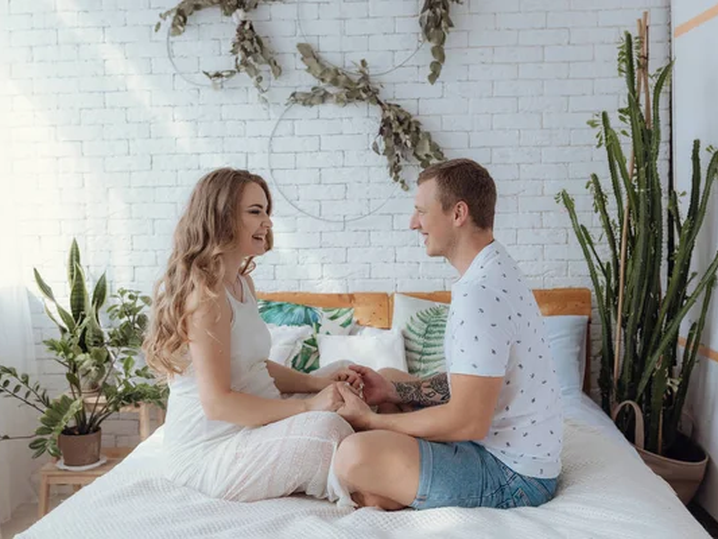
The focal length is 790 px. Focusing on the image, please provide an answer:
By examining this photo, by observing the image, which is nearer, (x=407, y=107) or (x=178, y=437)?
(x=178, y=437)

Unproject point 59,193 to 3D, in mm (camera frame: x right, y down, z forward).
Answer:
(-1521, -387, 3993)

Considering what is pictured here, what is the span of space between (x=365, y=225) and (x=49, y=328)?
172 centimetres

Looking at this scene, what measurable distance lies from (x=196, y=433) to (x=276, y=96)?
2068 mm

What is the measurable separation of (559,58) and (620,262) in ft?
3.44

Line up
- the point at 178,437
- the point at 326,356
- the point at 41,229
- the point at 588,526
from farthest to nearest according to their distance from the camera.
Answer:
the point at 41,229 → the point at 326,356 → the point at 178,437 → the point at 588,526

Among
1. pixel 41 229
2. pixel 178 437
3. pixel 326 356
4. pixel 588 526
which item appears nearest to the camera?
pixel 588 526

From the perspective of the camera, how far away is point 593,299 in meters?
3.95

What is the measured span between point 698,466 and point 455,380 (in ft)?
5.84

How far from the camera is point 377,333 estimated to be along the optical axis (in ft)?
12.0

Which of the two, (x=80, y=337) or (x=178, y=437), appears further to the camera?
(x=80, y=337)

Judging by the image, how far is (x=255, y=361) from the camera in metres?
2.44

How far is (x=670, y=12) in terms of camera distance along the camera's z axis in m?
3.76

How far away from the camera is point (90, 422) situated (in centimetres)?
352

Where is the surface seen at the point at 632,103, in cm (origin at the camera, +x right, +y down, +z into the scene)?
(113, -69, 328)

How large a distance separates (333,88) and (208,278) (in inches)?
72.7

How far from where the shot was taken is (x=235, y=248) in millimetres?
2437

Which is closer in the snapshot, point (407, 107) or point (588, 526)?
point (588, 526)

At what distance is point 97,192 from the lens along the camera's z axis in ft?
13.1

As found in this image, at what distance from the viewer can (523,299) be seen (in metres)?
2.12

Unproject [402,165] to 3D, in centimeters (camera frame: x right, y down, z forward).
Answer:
(21, -51, 387)

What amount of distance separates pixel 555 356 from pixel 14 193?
278cm

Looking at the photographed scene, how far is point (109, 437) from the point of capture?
4.11 metres
